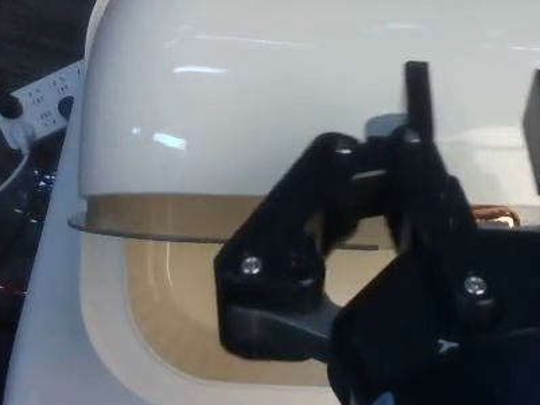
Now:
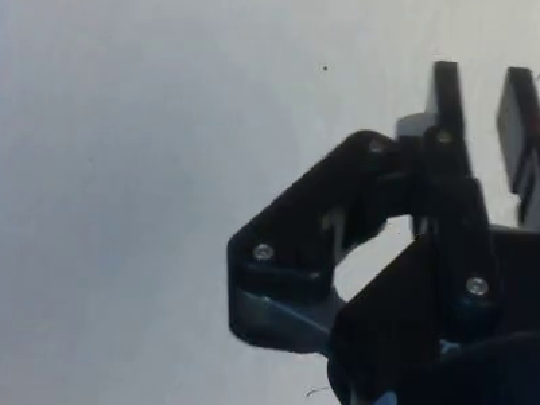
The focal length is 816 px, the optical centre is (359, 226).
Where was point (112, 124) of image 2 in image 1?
out of view
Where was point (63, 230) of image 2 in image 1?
out of view
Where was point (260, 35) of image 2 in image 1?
out of view
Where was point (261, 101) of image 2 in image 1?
out of view
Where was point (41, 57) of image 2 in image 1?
out of view
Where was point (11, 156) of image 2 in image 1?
out of view
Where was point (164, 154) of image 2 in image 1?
out of view
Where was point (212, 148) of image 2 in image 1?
out of view
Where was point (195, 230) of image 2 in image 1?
out of view
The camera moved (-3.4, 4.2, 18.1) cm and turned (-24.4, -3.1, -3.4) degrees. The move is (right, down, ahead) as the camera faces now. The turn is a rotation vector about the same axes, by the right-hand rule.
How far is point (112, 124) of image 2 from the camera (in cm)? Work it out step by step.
Match in image 1: out of view, so can't triangulate
Depth ~ 46.5 cm
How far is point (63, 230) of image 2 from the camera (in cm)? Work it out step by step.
Match in image 1: out of view, so can't triangulate
Depth ~ 49.4 cm
